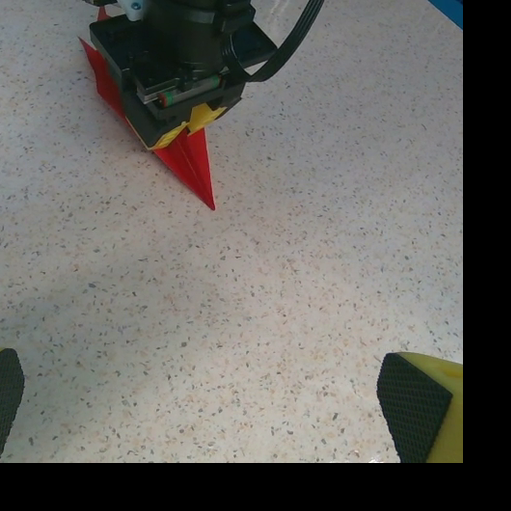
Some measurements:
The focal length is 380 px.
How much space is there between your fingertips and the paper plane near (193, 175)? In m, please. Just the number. 0.229
